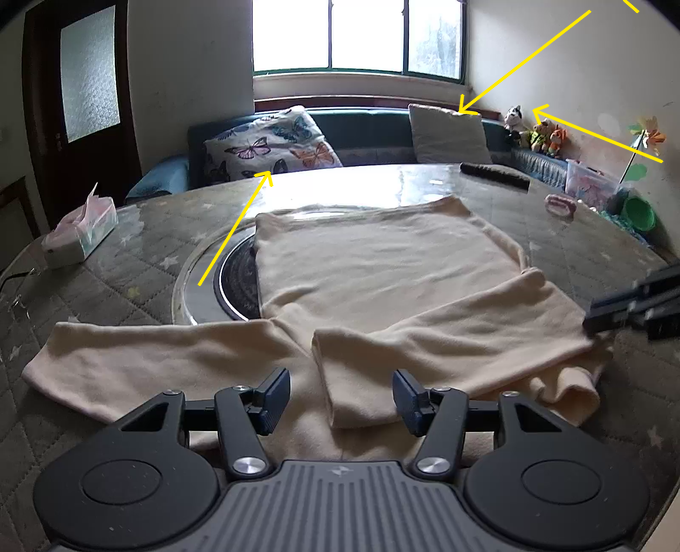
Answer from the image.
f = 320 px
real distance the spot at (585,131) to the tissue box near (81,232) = 262.3 cm.
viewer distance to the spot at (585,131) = 149.3 cm.
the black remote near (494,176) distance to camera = 61.0 cm.
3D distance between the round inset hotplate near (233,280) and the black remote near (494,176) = 60.4 cm.
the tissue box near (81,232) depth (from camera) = 30.7 cm.
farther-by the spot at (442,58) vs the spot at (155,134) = 82.9 cm.
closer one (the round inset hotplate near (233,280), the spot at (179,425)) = The spot at (179,425).
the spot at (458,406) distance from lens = 8.8 cm.
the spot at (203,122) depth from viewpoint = 159.0 cm.
